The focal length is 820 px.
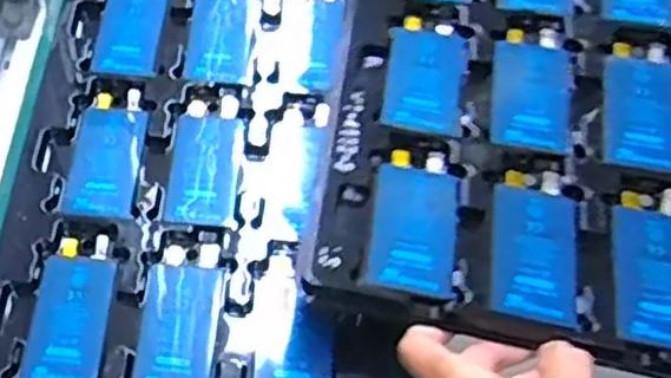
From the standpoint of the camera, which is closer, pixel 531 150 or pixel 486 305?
pixel 486 305

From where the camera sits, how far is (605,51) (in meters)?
0.534

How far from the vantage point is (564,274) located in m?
0.434

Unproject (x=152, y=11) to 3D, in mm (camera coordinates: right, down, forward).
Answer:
(-127, -123, 565)

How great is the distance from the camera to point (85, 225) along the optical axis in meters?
0.471

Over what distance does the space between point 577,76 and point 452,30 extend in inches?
3.07

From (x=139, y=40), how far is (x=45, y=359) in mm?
232

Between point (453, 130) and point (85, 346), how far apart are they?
0.239 m

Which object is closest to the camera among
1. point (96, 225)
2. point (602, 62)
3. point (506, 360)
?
point (506, 360)

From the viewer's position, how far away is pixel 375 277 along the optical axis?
417mm

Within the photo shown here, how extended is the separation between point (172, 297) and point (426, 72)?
202 mm

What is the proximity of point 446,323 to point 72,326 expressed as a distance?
0.202 metres

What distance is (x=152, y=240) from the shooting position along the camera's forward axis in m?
0.472

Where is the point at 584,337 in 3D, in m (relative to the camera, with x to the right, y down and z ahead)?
(0.119, 0.073, 0.418)

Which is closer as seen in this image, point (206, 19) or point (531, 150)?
point (531, 150)

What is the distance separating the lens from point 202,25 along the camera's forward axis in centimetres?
56.0

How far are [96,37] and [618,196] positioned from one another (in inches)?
13.40

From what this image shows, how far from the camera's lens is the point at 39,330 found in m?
0.434

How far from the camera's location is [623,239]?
457mm

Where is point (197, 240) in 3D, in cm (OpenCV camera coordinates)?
(-8.2, 3.0, 47.6)

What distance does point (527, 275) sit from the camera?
1.420ft

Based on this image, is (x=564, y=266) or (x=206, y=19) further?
(x=206, y=19)

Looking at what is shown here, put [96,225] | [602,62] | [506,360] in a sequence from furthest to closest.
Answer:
[602,62] > [96,225] > [506,360]
